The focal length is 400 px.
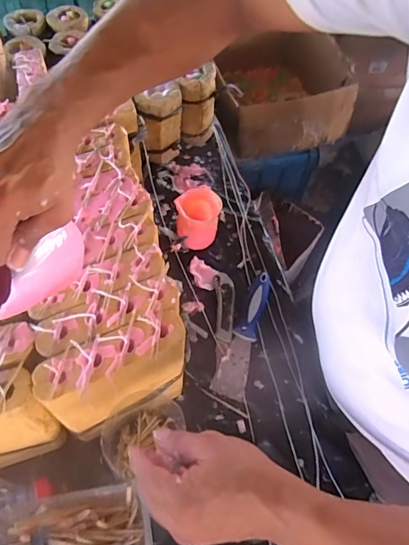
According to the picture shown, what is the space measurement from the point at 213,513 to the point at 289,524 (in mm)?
62

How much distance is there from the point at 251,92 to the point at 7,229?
113.2 cm

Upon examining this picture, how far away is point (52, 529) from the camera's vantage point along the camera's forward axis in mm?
483

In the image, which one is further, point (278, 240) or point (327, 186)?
point (327, 186)

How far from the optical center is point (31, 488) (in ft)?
1.797

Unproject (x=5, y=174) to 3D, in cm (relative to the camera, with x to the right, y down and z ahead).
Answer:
(-14.5, -7.2, 28.0)

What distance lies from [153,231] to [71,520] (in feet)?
1.122

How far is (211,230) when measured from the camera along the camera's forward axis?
71.1cm

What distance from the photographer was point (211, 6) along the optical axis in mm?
333

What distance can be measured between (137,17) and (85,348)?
1.088ft

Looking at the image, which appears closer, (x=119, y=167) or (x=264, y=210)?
(x=119, y=167)

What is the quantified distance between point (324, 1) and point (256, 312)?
47.9cm

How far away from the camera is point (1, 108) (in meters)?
0.596

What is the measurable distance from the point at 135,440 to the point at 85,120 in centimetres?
42.1

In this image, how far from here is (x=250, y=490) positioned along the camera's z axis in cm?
35.7

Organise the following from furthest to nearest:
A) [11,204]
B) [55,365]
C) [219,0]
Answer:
[55,365], [219,0], [11,204]

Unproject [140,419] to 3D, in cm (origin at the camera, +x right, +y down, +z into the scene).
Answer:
(-9.0, 19.6, 58.4)

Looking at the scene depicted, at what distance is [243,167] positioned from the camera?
122.2 centimetres

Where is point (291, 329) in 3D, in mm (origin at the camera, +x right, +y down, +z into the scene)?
(142, 89, 684)

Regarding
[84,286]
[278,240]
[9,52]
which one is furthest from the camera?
[278,240]

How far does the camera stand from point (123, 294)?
47.4 cm

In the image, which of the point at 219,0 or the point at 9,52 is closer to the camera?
the point at 219,0

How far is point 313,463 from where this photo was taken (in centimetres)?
59.0
